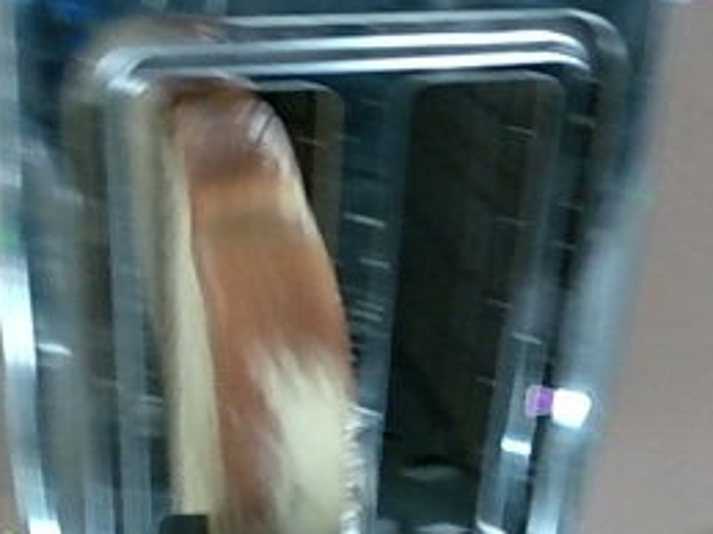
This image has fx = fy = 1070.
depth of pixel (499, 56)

23.2 cm

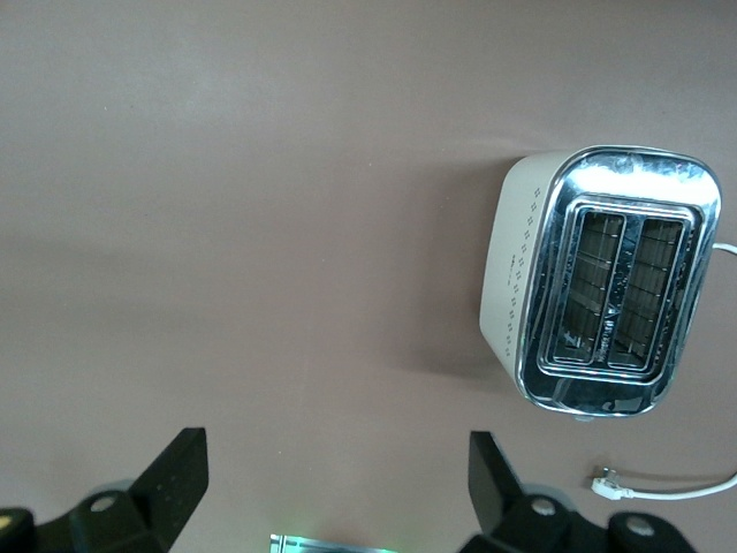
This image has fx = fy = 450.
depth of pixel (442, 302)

58.4 cm

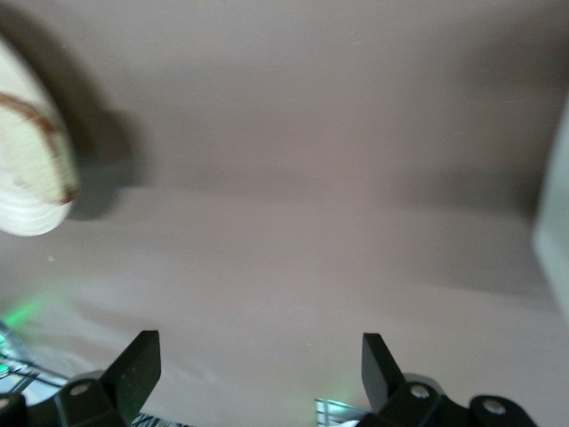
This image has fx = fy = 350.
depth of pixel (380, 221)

37.4 cm

